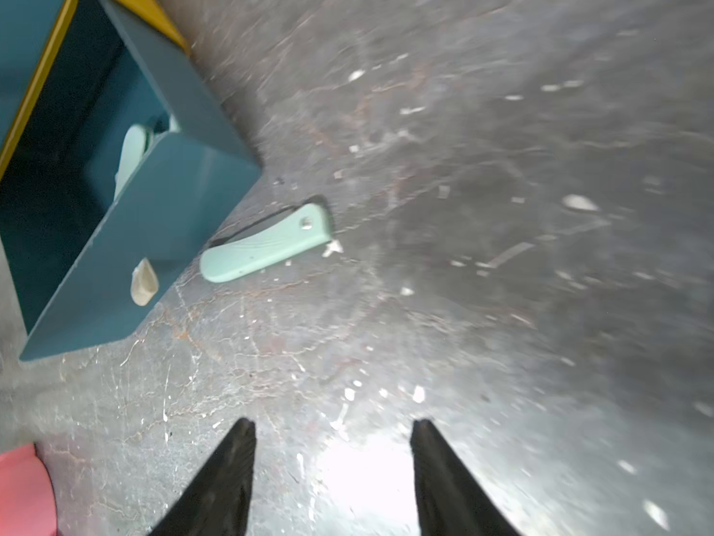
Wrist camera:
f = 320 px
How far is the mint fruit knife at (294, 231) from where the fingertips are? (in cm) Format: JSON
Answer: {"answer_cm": 10.8}
